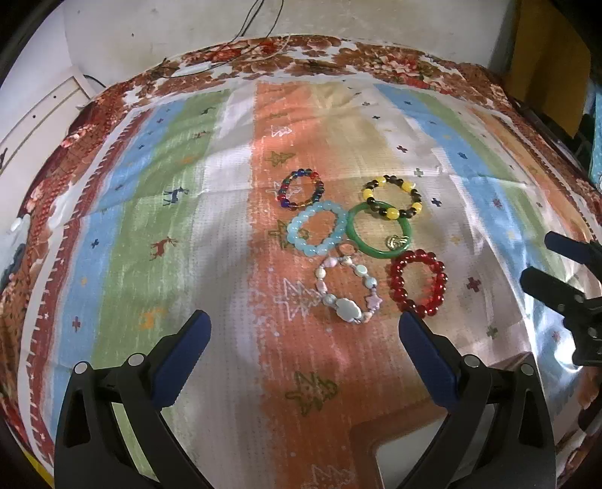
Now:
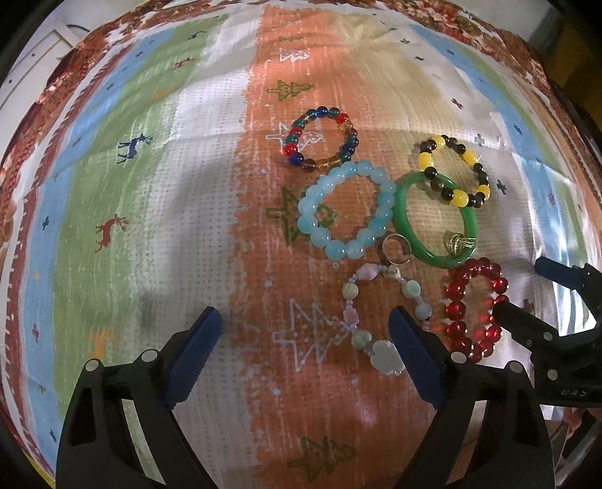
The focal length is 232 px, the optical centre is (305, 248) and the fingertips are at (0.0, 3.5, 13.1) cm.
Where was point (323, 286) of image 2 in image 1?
[303, 271]
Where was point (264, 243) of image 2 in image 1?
[268, 248]
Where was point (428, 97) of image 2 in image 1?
[377, 149]
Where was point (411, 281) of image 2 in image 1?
[359, 265]
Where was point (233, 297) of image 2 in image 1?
[250, 277]
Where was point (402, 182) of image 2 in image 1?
[352, 210]
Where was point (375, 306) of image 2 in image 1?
[337, 282]
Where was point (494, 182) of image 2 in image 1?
[429, 199]
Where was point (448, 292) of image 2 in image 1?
[390, 272]
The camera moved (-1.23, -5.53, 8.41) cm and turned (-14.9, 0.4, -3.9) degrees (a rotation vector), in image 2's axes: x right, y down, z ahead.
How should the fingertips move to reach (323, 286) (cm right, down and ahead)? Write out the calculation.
Match in image 1: (303, 271)
Lens distortion: small
With the camera's turn undone = (303, 271) rotated by (14.9, -0.4, 3.9) degrees = (302, 210)
Parallax in y = 210 - 286 = -76 px
Pixels from centre = 210 - 248 = -38 px
Depth = (focal length × move down - pixels from centre × move ahead) / parallax = (232 × (-5.53) - (-38) × 8.41) / (-76) = (-1282.96 - (-319.58)) / (-76) = -963.38 / (-76) = 12.7 cm
Right of the camera = (x - centre x) × depth / focal length = (323 - 305) × 12.7 / 232 = 1.0 cm
Down from the camera = (y - centre y) × depth / focal length = (286 - 248) × 12.7 / 232 = 2.1 cm
Offset = (right, down, depth) - fingertips = (1.0, 2.1, 12.7) - (0.0, 3.5, 13.1) = (1.0, -1.4, -0.4) cm
Between the fingers? maybe
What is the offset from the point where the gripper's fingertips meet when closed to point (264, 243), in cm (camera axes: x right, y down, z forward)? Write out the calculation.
Match in image 1: (268, 248)
Lens distortion: small
With the camera's turn undone = (268, 248) rotated by (14.9, -0.4, 3.9) degrees = (267, 184)
Parallax in y = 184 - 243 = -59 px
Pixels from centre = 184 - 248 = -64 px
Depth = (focal length × move down - pixels from centre × move ahead) / parallax = (232 × (-5.53) - (-64) × 8.41) / (-59) = (-1282.96 - (-538.24)) / (-59) = -744.72 / (-59) = 12.6 cm
Right of the camera = (x - centre x) × depth / focal length = (264 - 305) × 12.6 / 232 = -2.2 cm
Down from the camera = (y - centre y) × depth / focal length = (243 - 248) × 12.6 / 232 = -0.3 cm
Offset = (right, down, depth) - fingertips = (-2.2, -0.3, 12.6) - (0.0, 3.5, 13.1) = (-2.2, -3.8, -0.5) cm
Between the fingers? no
